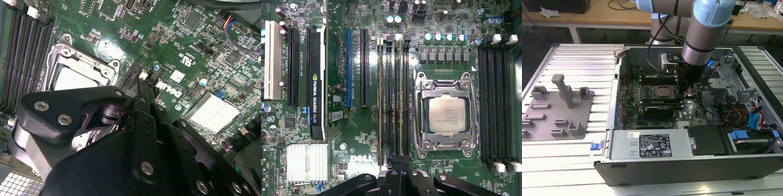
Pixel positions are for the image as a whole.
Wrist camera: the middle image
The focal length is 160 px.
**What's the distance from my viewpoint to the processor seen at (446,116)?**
18.7 centimeters.

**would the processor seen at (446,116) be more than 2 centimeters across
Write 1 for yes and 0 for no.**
1

